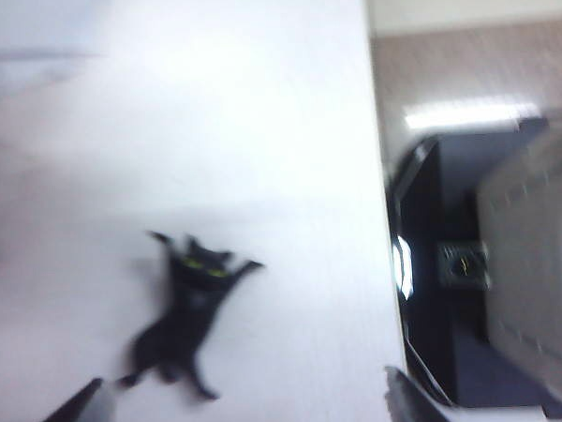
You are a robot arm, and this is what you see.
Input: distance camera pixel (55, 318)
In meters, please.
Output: Its depth is about 0.163 m.
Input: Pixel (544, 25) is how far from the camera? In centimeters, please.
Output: 65.0 cm, roughly.
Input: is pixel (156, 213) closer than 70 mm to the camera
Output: no
